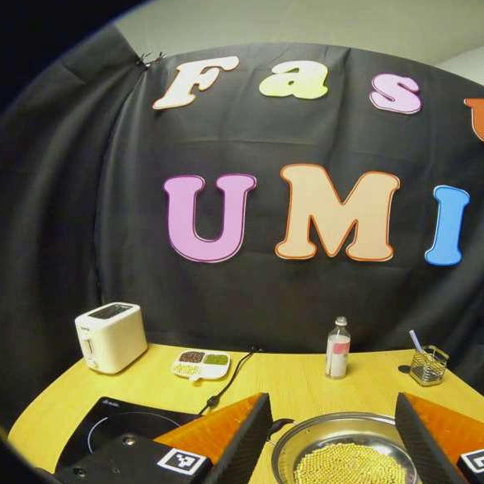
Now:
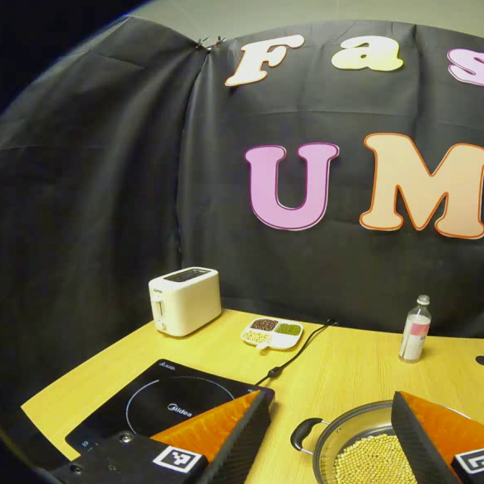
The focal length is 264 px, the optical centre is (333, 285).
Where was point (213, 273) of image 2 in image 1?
[136, 308]
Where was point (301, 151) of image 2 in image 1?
[219, 182]
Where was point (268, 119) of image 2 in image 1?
[189, 147]
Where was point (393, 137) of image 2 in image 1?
[308, 168]
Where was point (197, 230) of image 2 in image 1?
[115, 264]
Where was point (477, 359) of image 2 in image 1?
[400, 368]
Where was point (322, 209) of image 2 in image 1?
[239, 241]
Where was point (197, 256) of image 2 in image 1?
[116, 291]
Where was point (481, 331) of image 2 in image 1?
[398, 343]
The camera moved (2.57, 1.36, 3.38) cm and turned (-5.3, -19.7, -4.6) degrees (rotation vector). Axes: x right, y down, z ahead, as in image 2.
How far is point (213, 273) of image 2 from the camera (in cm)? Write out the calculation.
Match in image 1: (136, 308)
Lens distortion: too large to triangulate
Depth ≈ 73.8 cm
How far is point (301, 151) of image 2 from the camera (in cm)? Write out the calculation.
Match in image 1: (219, 182)
Lens distortion: too large to triangulate
Depth ≈ 66.4 cm
